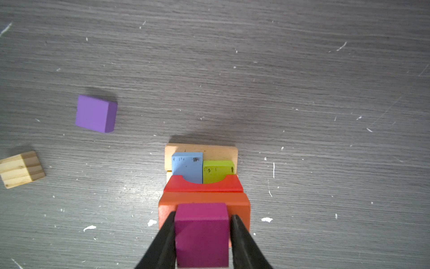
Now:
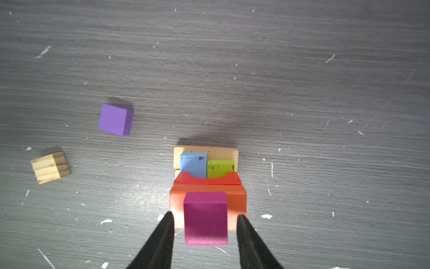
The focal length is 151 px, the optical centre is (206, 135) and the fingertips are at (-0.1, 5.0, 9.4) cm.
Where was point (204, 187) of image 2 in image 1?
[200, 197]
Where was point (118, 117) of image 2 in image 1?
[99, 111]
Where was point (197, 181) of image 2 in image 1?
[191, 187]
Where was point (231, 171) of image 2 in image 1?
[230, 174]
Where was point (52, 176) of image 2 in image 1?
[22, 179]
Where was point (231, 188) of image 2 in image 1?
[232, 197]
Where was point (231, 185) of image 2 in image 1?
[231, 193]
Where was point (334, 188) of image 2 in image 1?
[339, 189]
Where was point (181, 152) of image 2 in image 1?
[173, 152]
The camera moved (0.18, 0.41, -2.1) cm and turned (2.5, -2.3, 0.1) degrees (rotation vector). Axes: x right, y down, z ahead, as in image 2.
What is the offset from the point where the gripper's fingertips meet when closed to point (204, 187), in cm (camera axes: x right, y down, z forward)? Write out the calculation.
In image 1: (200, 197)
Lens distortion: small
Without the rotation = (200, 197) rotated by (-2.5, 2.3, -0.1) degrees = (206, 205)
Shift in y = 205 - 187 = 18 px
Pixels from centre = 205 - 135 = 70 px
Depth = (focal length × move down - pixels from centre × move ahead) / shift = (151 × 0.41 - 70 × (-2.1)) / 18 = (61.91 - (-147)) / 18 = 208.91 / 18 = 11.6 cm
Right of the camera ≈ -0.1 cm
Down from the camera ≈ 3.8 cm
Offset = (right, down, depth) - fingertips = (-0.1, 3.8, 11.6) - (-0.1, 5.0, 9.4) = (0.0, -1.2, 2.2) cm
Between the fingers? no
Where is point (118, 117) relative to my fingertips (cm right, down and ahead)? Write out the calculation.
In image 1: (99, 111)
Lens distortion: small
Without the rotation = (99, 111) rotated by (-2.5, 2.3, -0.1) degrees = (108, 118)
Shift in x = 108 - 118 = -10 px
Pixels from centre = 108 - 206 = -98 px
Depth = (focal length × move right - pixels from centre × move ahead) / shift = (151 × 0.18 - (-98) × (-2.1)) / (-10) = (27.18 - 205.8) / (-10) = -178.62 / (-10) = 17.9 cm
Right of the camera ≈ -10.5 cm
Down from the camera ≈ -2.0 cm
Offset = (right, down, depth) - fingertips = (-10.5, -2.0, 17.9) - (-0.1, 5.0, 9.4) = (-10.4, -7.0, 8.5) cm
Between the fingers? no
